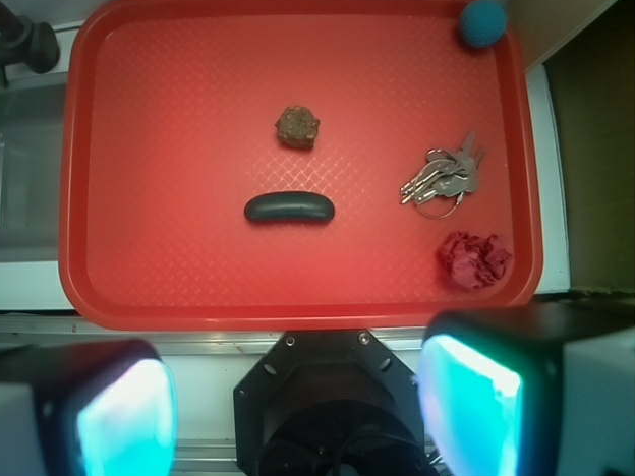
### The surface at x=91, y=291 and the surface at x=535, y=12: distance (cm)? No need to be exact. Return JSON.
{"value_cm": 46}

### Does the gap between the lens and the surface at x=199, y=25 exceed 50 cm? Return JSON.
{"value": false}

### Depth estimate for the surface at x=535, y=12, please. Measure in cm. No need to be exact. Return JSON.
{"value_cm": 28}

